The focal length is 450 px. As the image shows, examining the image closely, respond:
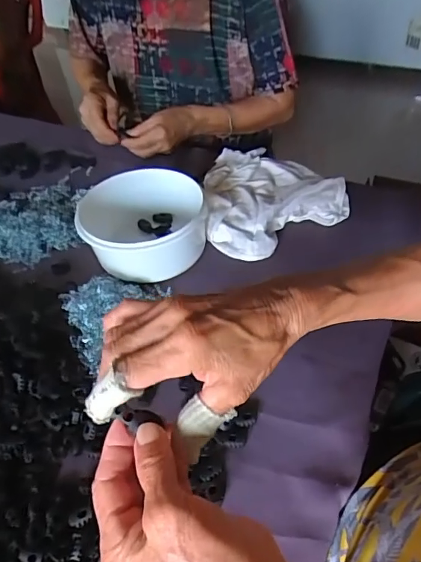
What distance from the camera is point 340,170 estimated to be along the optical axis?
234.3 centimetres

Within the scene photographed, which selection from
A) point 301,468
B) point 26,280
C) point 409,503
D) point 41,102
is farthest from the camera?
point 41,102

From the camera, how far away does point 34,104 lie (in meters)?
1.364

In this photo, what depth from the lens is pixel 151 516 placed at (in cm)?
21.7

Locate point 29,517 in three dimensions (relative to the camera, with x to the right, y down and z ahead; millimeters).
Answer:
(-156, 207, 401)

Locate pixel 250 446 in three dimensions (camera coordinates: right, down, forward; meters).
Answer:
(0.039, 0.162, 0.428)

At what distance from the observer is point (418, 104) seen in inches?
85.84

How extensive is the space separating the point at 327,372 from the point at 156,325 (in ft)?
0.931

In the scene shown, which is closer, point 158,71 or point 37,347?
point 37,347

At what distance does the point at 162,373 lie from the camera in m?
0.252

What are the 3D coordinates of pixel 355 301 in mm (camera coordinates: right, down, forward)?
(100, 15, 300)

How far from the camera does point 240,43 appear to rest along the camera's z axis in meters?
0.787

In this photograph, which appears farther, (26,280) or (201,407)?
(26,280)

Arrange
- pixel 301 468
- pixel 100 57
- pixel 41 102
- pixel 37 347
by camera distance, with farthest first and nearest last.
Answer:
pixel 41 102 > pixel 100 57 > pixel 37 347 > pixel 301 468

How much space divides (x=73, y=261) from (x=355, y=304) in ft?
1.483

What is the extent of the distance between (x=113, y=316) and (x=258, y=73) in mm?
653

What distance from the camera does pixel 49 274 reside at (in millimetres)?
638

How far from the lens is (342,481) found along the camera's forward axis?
1.287 feet

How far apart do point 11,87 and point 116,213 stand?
0.821 m

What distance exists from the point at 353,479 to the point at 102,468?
0.816 feet

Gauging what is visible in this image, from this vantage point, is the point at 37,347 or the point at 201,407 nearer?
the point at 201,407

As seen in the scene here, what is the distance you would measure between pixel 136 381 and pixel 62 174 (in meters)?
0.637

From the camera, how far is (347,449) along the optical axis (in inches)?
16.18
